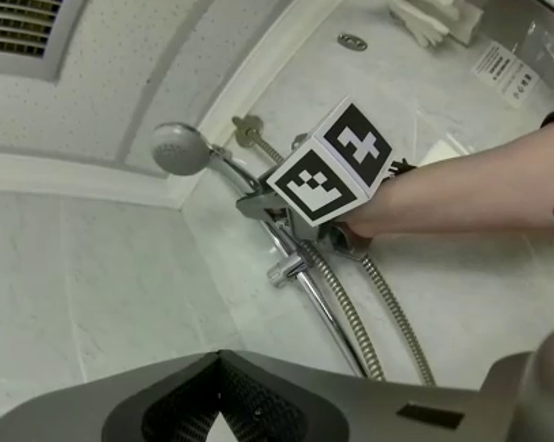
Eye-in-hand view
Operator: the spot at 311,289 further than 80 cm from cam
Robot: No
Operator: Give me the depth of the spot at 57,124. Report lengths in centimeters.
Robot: Around 24.5 cm
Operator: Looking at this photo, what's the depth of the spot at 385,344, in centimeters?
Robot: Around 29.6 cm
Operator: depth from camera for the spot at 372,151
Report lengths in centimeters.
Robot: Around 15.9 cm
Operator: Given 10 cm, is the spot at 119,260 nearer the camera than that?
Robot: No
